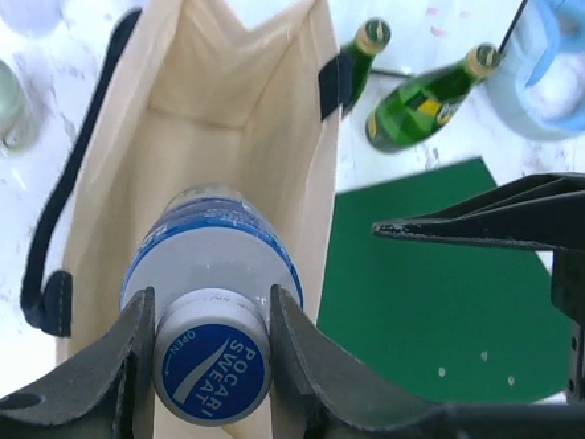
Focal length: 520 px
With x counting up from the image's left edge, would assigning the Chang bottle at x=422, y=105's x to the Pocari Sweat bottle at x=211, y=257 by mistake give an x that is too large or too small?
Too large.
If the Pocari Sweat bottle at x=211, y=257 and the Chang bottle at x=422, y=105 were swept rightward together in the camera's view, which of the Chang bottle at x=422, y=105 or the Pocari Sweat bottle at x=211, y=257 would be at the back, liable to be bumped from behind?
The Pocari Sweat bottle.
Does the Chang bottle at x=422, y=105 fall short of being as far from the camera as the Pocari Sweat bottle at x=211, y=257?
No.
